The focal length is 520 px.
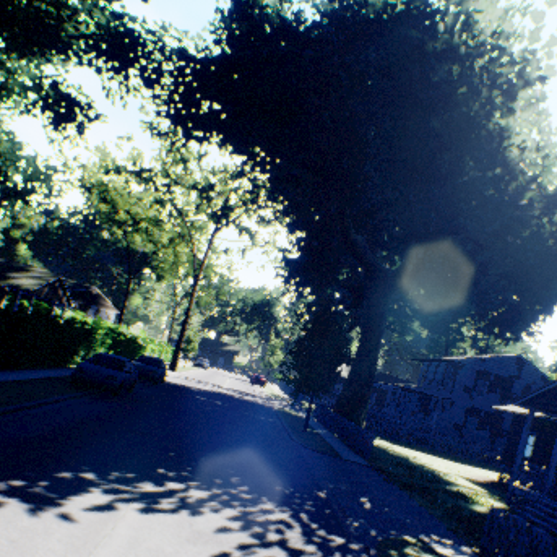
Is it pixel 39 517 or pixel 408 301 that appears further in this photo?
pixel 408 301

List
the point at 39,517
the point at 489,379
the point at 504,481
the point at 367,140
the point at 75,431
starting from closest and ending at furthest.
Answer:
the point at 39,517 → the point at 75,431 → the point at 367,140 → the point at 504,481 → the point at 489,379

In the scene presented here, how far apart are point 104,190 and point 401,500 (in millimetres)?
55190

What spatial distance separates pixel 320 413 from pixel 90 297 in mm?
37692

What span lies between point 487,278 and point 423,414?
72.1 feet

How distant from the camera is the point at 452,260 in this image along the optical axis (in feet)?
108

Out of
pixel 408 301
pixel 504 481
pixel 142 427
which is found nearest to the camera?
pixel 142 427

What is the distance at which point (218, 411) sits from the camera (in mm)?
28018

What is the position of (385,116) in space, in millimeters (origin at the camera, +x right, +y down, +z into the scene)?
(6102, -8703, 30064)

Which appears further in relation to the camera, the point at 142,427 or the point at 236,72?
the point at 236,72

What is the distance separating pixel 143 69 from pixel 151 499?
25.1 metres

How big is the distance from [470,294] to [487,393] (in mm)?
17237

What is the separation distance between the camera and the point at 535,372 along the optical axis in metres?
44.7

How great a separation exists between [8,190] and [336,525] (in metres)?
53.4

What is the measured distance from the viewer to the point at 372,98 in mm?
29743

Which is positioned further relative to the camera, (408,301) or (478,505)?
(408,301)

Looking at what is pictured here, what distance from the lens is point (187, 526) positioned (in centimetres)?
876

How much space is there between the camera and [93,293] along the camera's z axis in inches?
2613

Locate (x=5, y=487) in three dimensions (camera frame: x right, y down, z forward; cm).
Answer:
(-444, 350, 878)

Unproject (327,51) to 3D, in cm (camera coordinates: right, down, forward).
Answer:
(331, -1360, 3478)

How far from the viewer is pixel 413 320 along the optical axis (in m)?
41.8

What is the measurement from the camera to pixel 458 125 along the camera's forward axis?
27.9 meters

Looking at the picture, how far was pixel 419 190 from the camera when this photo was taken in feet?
89.0
